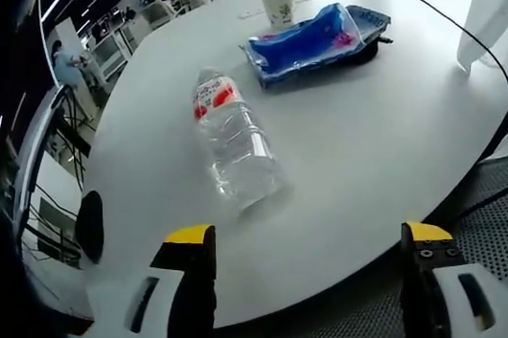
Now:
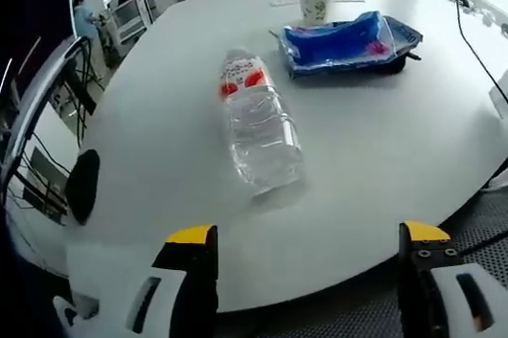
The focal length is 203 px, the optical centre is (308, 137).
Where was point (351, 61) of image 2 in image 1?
[318, 59]
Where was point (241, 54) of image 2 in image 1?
[210, 74]
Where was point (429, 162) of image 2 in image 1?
[415, 145]
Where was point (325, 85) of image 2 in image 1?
[298, 88]
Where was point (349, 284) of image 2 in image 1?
[348, 283]
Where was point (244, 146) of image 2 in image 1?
[223, 164]
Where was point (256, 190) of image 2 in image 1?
[241, 204]
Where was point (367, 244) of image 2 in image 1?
[360, 241]
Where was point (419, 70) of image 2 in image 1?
[392, 53]
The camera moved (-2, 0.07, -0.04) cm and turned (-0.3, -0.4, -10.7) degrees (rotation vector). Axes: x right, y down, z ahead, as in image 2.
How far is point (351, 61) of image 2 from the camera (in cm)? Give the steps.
Match in image 1: (318, 59)
Lens distortion: too large to triangulate
Depth by eye ≈ 22.7 cm
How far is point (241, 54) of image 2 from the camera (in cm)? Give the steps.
Match in image 1: (210, 74)
Lens distortion: too large to triangulate
Depth by eye ≈ 20.4 cm
